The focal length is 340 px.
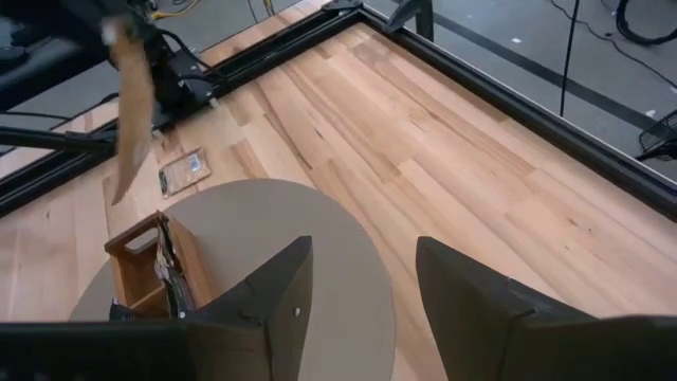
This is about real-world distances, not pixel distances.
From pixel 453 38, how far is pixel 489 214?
1.924 m

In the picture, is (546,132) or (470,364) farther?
(546,132)

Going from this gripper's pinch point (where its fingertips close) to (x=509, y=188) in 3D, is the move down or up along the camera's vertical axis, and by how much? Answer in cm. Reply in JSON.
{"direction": "up", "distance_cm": 2.3}

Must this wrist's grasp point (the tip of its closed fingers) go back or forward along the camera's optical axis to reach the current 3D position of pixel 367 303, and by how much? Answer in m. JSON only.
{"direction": "forward", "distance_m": 0.227}

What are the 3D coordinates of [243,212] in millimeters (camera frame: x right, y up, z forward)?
(-117, -25, 438)

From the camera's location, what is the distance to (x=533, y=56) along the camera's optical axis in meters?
1.725

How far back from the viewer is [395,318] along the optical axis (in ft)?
1.057

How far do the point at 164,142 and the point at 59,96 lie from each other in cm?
40.8

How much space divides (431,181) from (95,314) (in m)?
0.425

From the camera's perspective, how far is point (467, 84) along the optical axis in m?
0.474

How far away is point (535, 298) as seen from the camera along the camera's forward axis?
66 millimetres

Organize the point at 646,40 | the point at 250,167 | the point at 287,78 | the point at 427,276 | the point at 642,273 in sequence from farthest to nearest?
the point at 646,40 → the point at 287,78 → the point at 250,167 → the point at 642,273 → the point at 427,276

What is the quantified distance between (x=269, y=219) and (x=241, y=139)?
0.542 feet

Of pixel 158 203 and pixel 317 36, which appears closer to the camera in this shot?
pixel 158 203

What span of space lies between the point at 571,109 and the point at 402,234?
1519mm

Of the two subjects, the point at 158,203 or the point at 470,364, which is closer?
the point at 470,364

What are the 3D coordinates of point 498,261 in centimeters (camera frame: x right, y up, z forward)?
(15.8, -6.7, 33.0)

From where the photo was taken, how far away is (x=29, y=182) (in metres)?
0.568

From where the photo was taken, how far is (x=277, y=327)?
0.062 meters

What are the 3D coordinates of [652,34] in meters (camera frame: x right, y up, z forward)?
(1.467, 0.732, 1.572)

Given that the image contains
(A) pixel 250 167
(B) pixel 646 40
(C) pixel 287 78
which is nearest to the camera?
(A) pixel 250 167

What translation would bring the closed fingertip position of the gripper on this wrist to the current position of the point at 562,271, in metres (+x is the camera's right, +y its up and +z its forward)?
(0.198, -0.054, 0.202)

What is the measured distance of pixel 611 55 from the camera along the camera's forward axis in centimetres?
160.2

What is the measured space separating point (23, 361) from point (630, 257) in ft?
1.327

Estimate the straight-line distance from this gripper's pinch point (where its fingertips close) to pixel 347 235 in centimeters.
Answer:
27.7

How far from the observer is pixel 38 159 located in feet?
1.898

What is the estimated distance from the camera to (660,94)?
1414 millimetres
